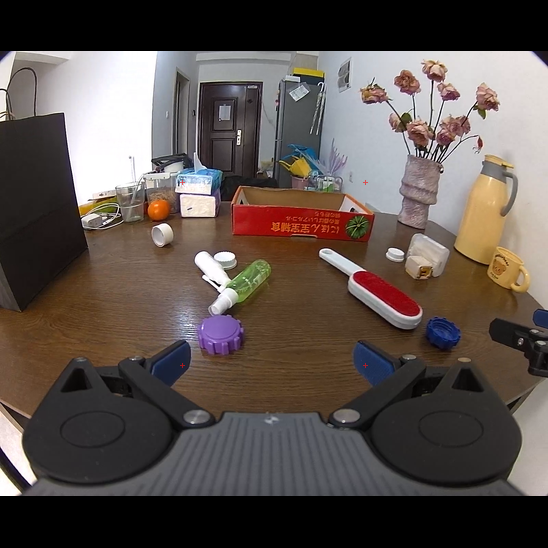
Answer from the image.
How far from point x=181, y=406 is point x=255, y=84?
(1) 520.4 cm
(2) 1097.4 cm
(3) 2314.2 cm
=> (1)
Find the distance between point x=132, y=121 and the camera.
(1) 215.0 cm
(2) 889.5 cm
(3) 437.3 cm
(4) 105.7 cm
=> (1)
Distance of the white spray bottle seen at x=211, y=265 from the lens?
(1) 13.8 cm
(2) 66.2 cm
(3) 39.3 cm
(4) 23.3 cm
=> (3)
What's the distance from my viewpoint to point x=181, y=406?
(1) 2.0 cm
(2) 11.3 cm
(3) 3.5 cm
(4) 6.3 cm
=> (4)
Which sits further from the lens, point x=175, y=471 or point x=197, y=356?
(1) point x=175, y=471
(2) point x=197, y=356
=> (2)
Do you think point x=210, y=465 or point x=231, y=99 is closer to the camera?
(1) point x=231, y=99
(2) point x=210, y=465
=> (2)
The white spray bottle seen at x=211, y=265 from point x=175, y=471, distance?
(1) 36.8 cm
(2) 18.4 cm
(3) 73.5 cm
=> (1)
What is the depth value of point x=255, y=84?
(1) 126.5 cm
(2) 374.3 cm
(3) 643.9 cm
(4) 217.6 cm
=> (2)
